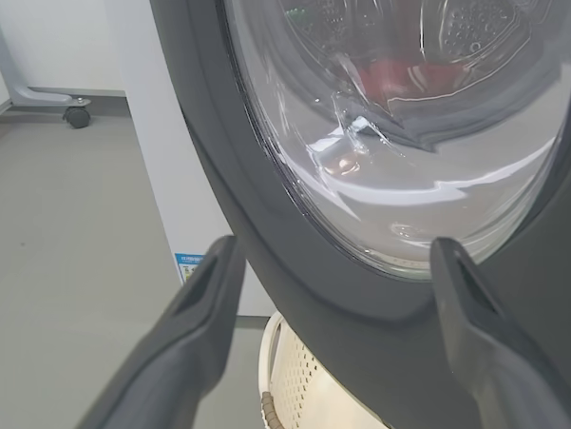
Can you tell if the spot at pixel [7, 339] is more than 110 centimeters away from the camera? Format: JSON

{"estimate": false}

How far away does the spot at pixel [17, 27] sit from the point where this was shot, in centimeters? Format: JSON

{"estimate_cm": 110.4}

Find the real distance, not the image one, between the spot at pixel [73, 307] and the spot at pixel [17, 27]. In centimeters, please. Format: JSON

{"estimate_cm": 74.8}

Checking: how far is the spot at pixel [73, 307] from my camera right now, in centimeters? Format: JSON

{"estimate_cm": 70.5}

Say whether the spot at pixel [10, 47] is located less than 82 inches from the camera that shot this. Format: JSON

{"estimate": true}

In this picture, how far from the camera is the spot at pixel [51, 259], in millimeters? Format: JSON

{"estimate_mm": 798}

